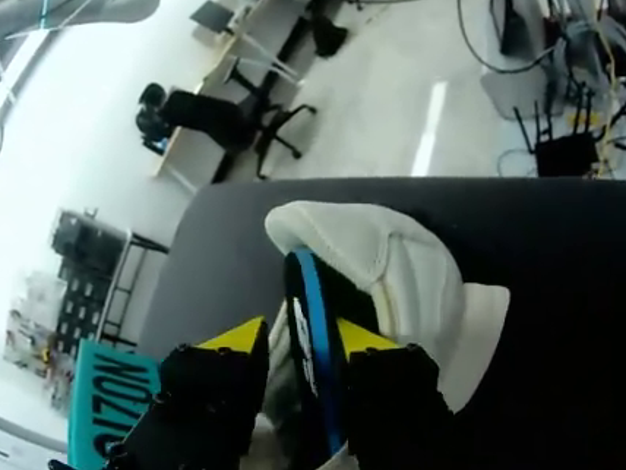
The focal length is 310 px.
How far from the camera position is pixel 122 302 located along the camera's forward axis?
8.386ft

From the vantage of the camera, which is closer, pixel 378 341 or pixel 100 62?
pixel 378 341

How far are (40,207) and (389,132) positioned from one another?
9.578ft

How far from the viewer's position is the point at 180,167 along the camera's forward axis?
2.735m

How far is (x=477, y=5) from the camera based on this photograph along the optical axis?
118.0cm

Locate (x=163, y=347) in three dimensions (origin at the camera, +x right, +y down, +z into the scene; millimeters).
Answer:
(-281, 222, 514)

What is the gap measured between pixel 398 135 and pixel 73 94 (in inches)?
111.02

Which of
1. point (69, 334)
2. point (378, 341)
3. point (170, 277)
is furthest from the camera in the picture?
point (69, 334)

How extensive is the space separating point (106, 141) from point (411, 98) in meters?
2.563

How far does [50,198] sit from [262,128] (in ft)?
6.805

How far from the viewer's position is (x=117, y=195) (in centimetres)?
240.8

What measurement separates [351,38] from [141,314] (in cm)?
321.4

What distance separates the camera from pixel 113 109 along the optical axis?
7.410ft

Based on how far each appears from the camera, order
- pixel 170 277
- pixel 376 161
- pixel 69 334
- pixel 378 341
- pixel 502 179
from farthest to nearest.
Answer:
pixel 69 334 > pixel 376 161 > pixel 170 277 > pixel 502 179 > pixel 378 341

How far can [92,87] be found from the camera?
2.096m

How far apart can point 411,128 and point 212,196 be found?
3.459 ft

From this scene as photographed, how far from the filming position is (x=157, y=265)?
2.723m

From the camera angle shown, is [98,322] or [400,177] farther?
[98,322]

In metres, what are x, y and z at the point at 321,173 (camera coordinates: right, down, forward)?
(0.047, -0.352, 1.751)

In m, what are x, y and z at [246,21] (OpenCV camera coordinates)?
(-0.640, -2.056, 2.426)

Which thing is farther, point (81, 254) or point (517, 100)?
point (81, 254)

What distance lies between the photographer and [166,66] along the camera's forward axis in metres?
2.461

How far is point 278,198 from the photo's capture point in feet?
1.268
